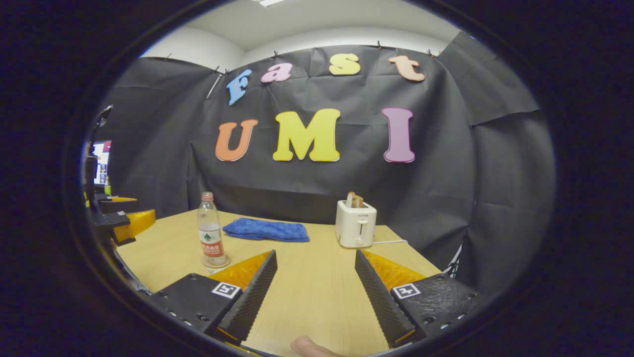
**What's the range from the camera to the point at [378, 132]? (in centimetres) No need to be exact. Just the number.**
66

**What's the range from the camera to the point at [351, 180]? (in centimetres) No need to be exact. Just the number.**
73

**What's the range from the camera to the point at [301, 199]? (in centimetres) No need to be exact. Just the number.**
78

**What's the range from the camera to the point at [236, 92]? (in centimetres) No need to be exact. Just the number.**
92

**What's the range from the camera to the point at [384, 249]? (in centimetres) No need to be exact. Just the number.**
49

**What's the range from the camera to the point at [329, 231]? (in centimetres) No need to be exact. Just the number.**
69

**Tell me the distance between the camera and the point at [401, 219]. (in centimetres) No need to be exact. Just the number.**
67

